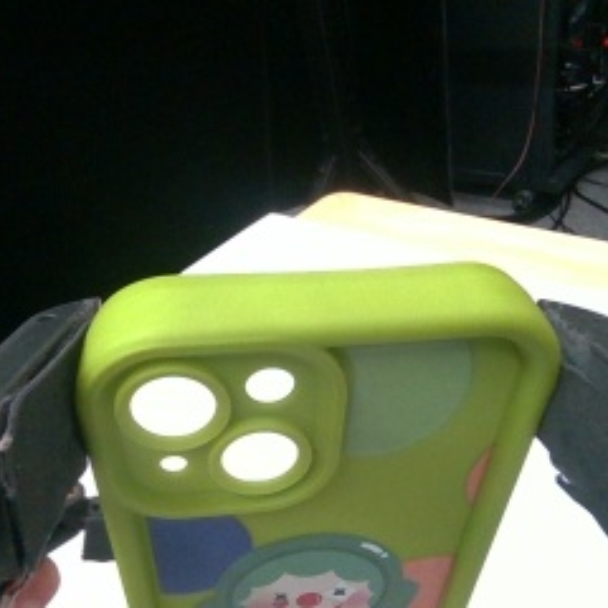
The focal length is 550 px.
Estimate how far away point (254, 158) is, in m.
1.41
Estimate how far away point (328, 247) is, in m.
0.49
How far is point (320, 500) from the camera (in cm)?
9.2
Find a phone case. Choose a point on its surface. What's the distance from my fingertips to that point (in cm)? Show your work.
Where the fingertips would meet: at (301, 334), depth ≈ 11.2 cm
Phone case: at (312, 404), depth ≈ 8.0 cm
Forward = object depth − fingertip depth = 8.0 − 11.2 = -3.2 cm
Right of the fingertips ≈ -0.1 cm
Down from the fingertips ≈ 0.8 cm
Total distance = √(forward² + right² + down²) = √((-3.2)² + (-0.1)² + 0.8²) = 3.3 cm
